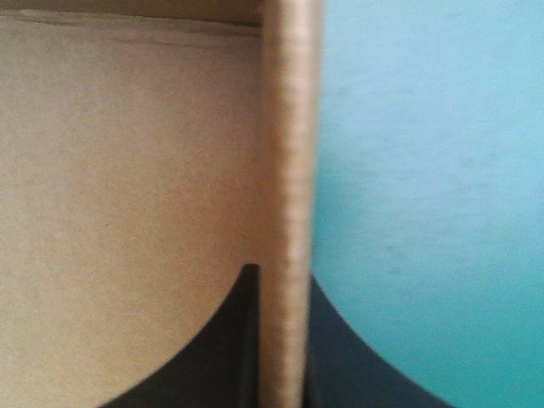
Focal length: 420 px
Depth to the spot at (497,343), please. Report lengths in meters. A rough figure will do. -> 0.21 meters.
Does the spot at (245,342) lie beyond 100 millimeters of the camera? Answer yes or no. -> No.
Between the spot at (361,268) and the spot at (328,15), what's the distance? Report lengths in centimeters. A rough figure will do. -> 12 centimeters.
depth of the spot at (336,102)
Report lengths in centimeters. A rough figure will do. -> 20 centimeters.
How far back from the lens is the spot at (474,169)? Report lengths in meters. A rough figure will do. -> 0.20 meters.
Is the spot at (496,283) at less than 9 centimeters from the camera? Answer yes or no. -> No.
